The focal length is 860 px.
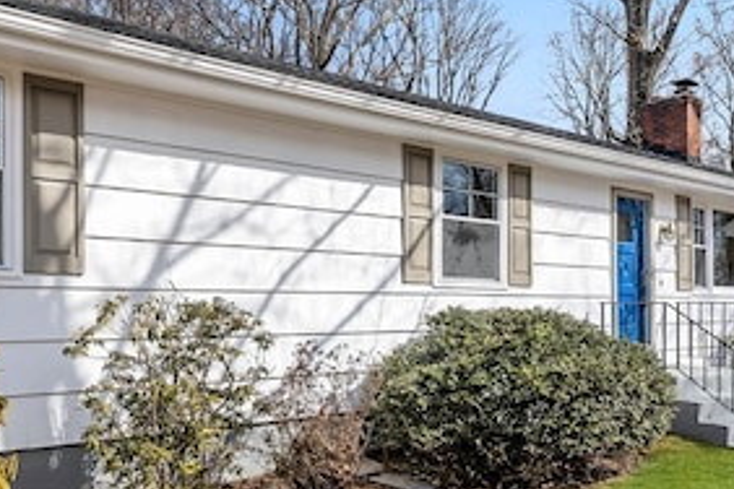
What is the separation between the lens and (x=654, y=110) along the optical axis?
13686 mm

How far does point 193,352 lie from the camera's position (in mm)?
5721

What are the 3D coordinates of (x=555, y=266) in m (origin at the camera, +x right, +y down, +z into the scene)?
(2.16, 0.27, 9.77)

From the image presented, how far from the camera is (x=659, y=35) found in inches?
756

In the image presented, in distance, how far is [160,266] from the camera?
6628 millimetres

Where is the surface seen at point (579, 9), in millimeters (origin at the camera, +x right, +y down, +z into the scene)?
(5592, -6120, 22971)

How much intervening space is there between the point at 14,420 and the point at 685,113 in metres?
10.9

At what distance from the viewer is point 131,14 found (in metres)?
22.2

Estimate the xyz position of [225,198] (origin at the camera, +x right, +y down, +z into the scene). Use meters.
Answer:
(-1.14, -0.35, 7.08)

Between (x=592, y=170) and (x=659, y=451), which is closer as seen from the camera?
(x=659, y=451)

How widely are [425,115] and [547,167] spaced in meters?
2.23

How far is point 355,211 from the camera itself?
8.04 metres

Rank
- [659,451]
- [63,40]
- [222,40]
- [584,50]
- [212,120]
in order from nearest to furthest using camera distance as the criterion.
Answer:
[63,40] < [212,120] < [659,451] < [222,40] < [584,50]

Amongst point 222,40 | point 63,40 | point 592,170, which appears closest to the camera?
point 63,40

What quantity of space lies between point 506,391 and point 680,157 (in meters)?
7.31

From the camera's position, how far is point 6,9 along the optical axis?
5600 millimetres

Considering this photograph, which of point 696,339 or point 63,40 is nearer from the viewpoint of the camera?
point 63,40

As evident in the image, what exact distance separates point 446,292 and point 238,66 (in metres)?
3.24

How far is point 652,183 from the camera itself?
10849mm

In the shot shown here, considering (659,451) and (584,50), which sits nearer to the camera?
(659,451)

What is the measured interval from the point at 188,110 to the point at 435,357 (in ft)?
9.29

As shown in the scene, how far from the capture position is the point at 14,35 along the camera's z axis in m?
5.66

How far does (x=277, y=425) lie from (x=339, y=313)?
158cm
